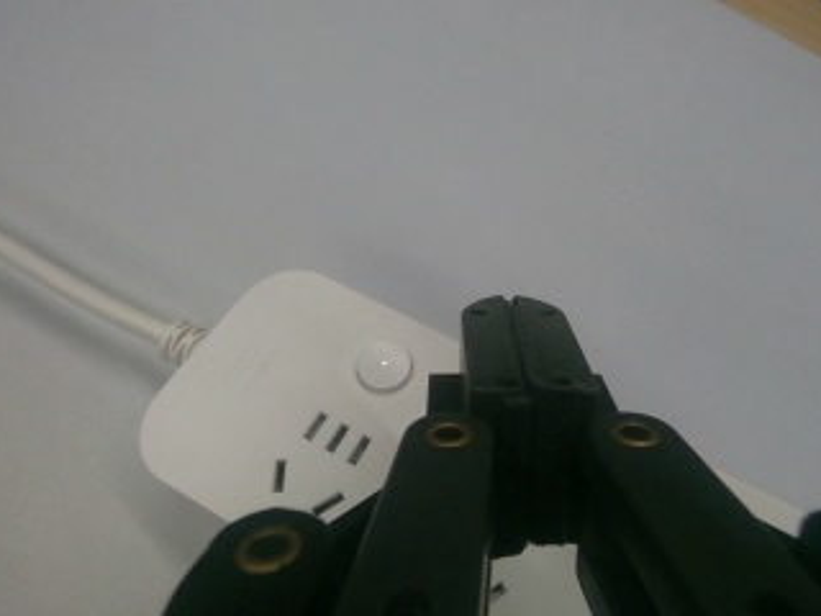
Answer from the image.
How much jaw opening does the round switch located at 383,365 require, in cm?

1.4

